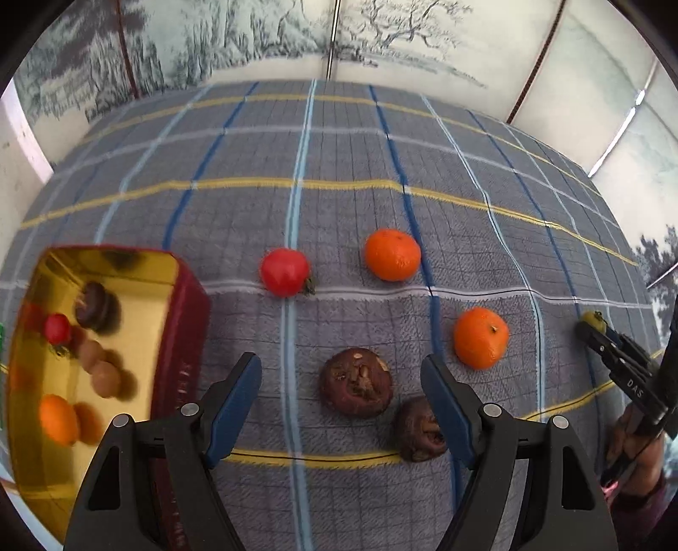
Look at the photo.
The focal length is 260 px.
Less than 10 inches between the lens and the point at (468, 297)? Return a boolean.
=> true
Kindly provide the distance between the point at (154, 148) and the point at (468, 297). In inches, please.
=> As the crow flies, the point at (154, 148) to the point at (468, 297) is 15.6 inches.
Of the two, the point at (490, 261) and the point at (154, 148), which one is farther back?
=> When the point at (490, 261) and the point at (154, 148) are compared by camera distance, the farther is the point at (154, 148).
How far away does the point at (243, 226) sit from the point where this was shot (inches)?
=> The estimated depth of the point at (243, 226) from the camera is 7.6 inches.
